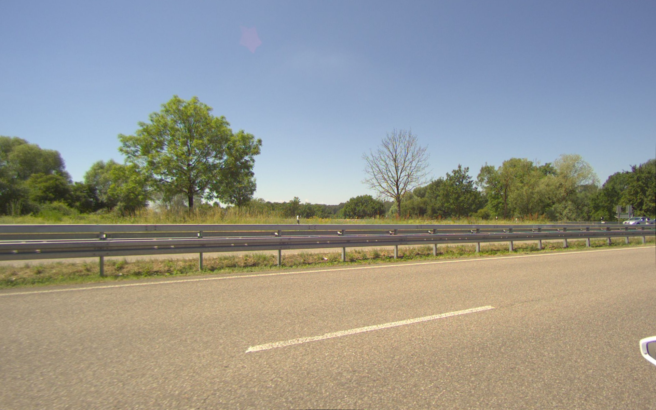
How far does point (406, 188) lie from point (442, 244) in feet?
72.8

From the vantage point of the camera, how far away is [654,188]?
6249 centimetres

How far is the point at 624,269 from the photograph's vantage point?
8.86 meters

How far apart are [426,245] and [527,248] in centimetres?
476

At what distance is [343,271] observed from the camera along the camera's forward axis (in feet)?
25.1

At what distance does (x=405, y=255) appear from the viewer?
10.4 meters

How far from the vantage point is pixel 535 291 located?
620 centimetres

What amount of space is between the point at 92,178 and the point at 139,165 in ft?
100

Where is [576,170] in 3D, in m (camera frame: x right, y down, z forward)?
(36.53, -5.28, 49.94)

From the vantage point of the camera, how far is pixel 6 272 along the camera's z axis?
6780 millimetres

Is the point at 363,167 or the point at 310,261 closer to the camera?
the point at 310,261

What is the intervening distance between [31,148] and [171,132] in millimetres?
56208

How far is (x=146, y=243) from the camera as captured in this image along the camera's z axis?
7323mm

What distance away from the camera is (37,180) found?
4688 cm

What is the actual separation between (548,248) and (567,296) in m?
8.86

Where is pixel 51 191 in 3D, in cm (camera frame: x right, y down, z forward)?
(-3750, -201, 4511)

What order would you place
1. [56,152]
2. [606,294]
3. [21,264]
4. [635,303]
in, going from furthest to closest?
[56,152] > [21,264] > [606,294] > [635,303]

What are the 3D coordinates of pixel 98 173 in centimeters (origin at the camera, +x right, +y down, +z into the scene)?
(-3504, -497, 5075)

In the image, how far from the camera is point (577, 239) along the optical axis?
17236 millimetres

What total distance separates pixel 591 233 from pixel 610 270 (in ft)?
40.5

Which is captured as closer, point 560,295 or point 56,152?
point 560,295

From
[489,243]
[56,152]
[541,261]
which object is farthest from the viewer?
[56,152]
